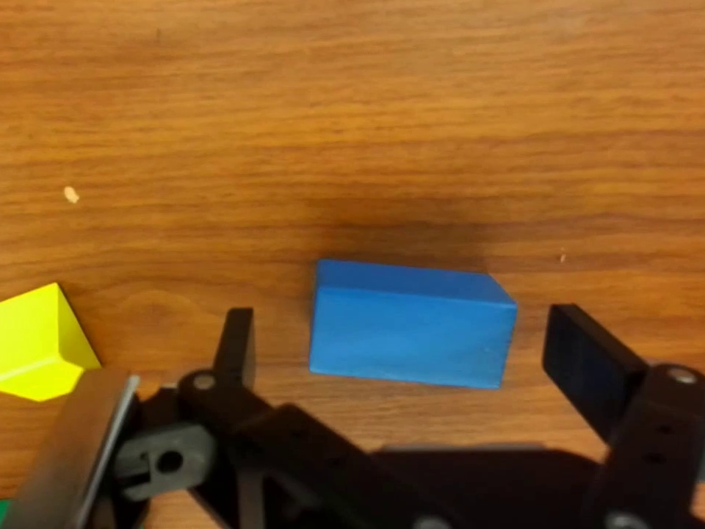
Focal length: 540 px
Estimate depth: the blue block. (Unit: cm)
about 16.3 centimetres

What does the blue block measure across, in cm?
about 3.7 centimetres

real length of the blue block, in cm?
about 6.0 centimetres

